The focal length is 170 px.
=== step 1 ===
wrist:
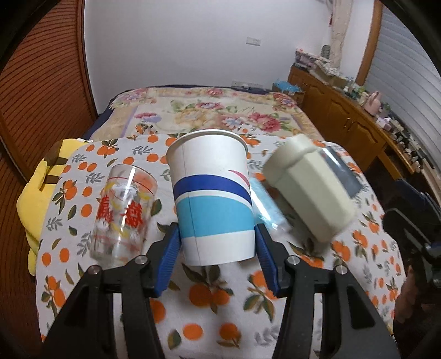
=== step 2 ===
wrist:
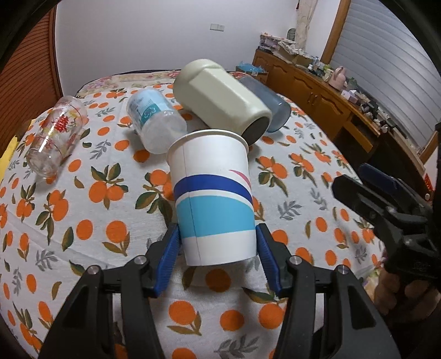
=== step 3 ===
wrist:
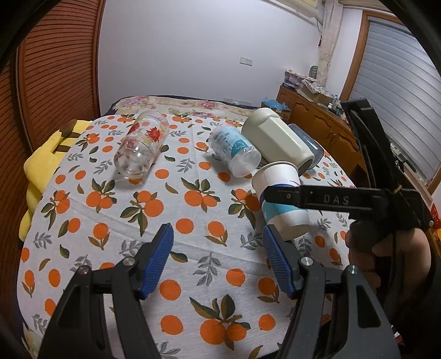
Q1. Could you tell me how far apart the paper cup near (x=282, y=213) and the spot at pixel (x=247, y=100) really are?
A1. 2.32 m

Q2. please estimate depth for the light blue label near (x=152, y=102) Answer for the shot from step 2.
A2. 0.17 m

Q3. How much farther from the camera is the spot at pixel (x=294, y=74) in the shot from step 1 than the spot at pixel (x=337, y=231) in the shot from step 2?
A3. 1.50 m

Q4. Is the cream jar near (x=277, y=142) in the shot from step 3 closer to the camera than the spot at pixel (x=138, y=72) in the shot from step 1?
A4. yes

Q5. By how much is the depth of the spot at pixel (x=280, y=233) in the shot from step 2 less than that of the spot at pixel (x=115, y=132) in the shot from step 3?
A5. 0.13 m

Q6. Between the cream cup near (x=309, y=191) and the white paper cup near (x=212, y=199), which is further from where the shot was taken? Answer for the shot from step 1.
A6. the cream cup

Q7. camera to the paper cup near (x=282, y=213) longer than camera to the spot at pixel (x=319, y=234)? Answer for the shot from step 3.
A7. no

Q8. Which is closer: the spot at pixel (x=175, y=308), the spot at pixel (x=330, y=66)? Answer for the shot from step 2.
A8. the spot at pixel (x=175, y=308)

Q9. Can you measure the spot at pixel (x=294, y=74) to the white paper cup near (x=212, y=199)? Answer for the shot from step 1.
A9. 2.32 m

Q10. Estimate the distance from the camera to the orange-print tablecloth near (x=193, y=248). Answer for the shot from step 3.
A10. 0.17 m

